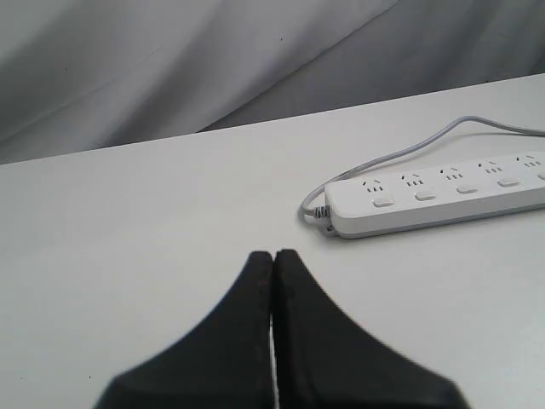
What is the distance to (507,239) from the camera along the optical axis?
1.260 feet

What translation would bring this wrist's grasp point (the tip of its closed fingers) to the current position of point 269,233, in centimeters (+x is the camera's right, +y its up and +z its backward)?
(-0.3, -1.8, -31.5)

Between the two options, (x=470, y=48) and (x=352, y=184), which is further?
(x=470, y=48)

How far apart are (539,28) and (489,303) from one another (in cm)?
96.2

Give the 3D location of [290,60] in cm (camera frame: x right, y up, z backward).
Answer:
(4.6, 29.1, -97.2)

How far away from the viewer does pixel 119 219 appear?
493 millimetres

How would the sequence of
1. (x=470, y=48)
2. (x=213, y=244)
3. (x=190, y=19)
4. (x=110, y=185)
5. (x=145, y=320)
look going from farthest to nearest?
(x=470, y=48)
(x=190, y=19)
(x=110, y=185)
(x=213, y=244)
(x=145, y=320)

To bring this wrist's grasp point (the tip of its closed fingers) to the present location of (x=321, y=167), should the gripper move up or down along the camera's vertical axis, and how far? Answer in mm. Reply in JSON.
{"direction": "up", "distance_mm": 55}

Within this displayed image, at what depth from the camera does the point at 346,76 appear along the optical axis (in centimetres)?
102.8

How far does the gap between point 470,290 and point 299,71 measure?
74.6cm

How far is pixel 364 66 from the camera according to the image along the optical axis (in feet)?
3.373

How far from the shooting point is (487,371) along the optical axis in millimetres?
281

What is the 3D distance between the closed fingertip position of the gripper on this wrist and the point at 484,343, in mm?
247

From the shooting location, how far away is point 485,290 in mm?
339

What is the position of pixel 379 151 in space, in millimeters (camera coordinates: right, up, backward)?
(144, 46, -559)

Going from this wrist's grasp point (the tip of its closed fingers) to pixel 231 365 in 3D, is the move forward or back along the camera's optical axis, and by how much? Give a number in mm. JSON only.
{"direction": "back", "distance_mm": 58}

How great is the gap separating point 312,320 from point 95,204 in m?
0.506

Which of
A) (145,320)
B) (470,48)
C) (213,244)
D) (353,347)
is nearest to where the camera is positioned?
(353,347)

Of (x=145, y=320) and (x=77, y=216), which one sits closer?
(x=145, y=320)

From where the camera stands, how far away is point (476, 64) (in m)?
1.100

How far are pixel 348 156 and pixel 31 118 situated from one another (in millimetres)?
691

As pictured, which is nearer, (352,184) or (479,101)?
(352,184)

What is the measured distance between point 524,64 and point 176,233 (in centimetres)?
102.3

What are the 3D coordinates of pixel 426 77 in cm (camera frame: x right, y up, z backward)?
(40.0, 27.7, -108.7)

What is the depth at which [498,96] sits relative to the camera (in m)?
0.673

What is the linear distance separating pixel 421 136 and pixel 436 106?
114 mm

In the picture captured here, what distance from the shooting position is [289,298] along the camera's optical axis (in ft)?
0.290
